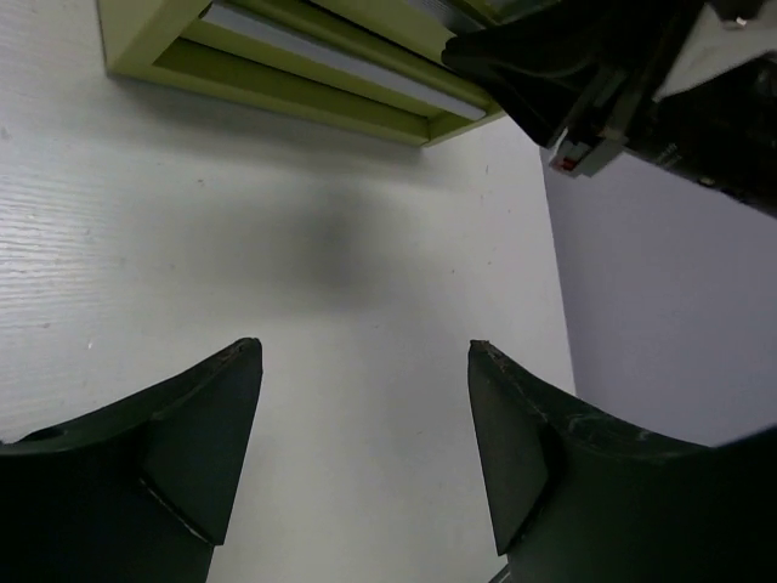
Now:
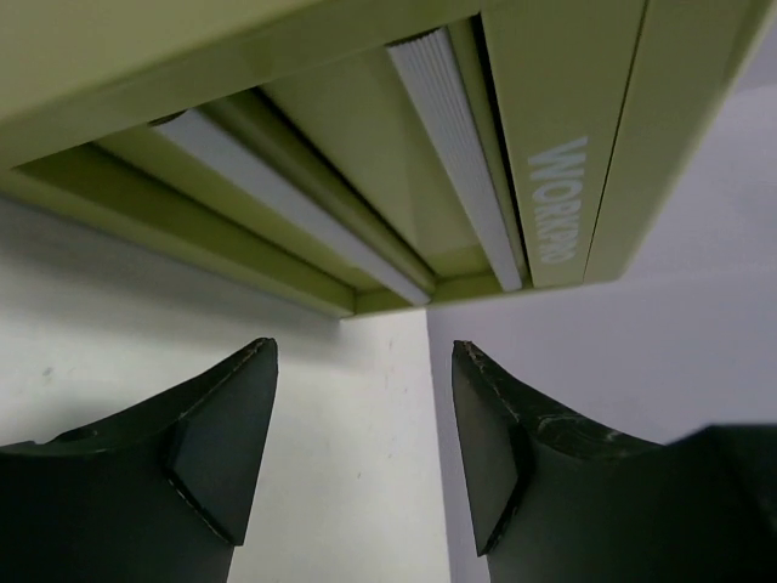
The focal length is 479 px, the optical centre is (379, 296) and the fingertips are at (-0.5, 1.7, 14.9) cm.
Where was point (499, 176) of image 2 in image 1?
out of view
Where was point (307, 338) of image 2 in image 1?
[393, 163]
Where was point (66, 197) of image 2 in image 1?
[185, 76]
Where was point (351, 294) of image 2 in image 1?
[424, 123]
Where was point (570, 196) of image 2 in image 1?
out of view
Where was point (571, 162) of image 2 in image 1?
out of view
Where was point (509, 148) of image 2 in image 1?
out of view
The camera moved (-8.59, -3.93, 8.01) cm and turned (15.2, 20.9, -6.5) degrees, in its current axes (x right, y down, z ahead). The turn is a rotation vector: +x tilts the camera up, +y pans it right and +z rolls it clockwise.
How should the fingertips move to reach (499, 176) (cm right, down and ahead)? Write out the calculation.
Match in image 1: out of view, so can't triangulate
Depth by eye ≈ 15.9 cm
Right of the camera = (x - centre x) * depth / focal length = (499 - 379) * 15.9 / 479 = 4.0 cm
Down from the camera = (y - centre y) * depth / focal length = (176 - 296) * 15.9 / 479 = -4.0 cm
From the fingertips = (right, down, depth) - fingertips = (4.0, -4.0, 15.9) - (-0.5, 1.7, 14.9) = (4.5, -5.7, 1.0) cm
If I closed now, would that point be between the fingertips? no
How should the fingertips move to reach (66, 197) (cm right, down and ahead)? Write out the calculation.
Match in image 1: (185, 76)
Lens distortion: small
With the camera's turn undone = (185, 76) rotated by (-15.2, -20.9, 6.5) degrees = (-5, 152)
Disparity in x = -5 - 66 = -71 px
Pixels from centre = -5 - 379 = -384 px
Depth = (focal length * move right - pixels from centre * move ahead) / disparity = (479 * (-8.59) - (-384) * 8.01) / (-71) = (-4114.61 - (-3075.84)) / (-71) = -1038.77 / (-71) = 14.6 cm
Right of the camera = (x - centre x) * depth / focal length = (66 - 379) * 14.6 / 479 = -9.5 cm
Down from the camera = (y - centre y) * depth / focal length = (197 - 296) * 14.6 / 479 = -3.0 cm
From the fingertips = (right, down, depth) - fingertips = (-9.5, -3.0, 14.6) - (-0.5, 1.7, 14.9) = (-9.0, -4.7, -0.3) cm
If I closed now, would that point be between the fingertips? no
